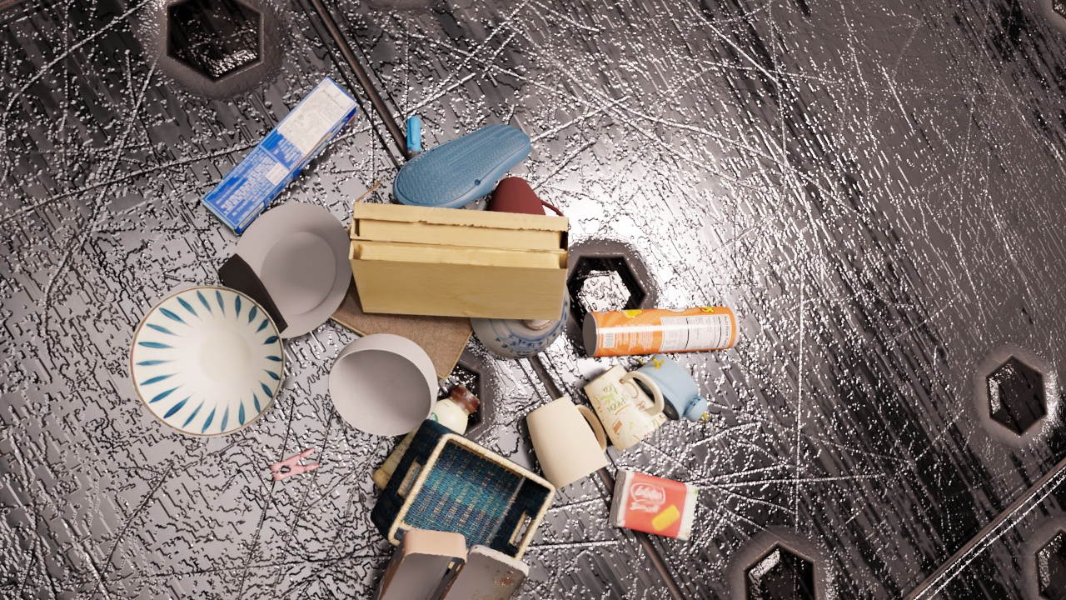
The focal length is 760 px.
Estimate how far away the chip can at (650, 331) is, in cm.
106.9
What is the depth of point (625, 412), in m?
0.982
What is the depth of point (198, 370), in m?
0.880
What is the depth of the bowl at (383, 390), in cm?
95.5
